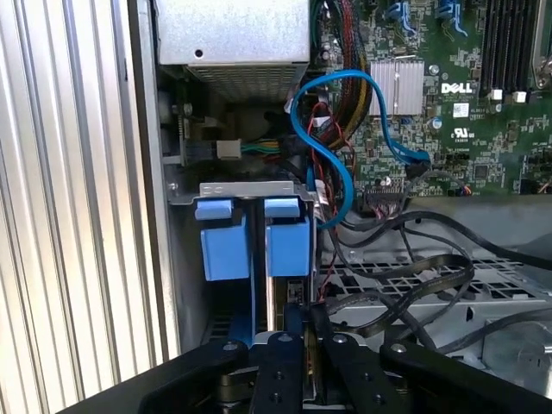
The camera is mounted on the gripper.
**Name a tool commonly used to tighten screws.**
A screwdriver.

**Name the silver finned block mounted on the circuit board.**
A heat sink.

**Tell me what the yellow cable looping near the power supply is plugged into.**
There's no yellow looping cable; it's blue.

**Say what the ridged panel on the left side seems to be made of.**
Metal.

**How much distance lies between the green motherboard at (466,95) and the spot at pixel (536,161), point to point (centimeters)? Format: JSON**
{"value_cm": 9}

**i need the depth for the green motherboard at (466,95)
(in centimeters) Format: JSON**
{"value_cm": 29}

